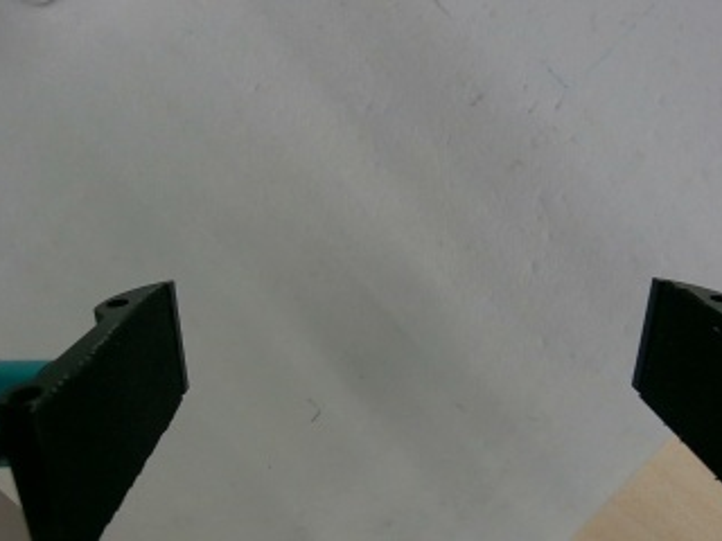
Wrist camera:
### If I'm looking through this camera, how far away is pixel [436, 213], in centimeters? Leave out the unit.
17.9

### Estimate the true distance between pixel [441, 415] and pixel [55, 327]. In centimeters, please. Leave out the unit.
14.3

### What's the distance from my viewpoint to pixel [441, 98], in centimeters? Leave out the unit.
17.7

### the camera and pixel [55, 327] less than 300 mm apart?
yes

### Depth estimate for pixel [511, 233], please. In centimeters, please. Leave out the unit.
18.0

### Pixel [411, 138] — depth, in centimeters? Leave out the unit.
17.7

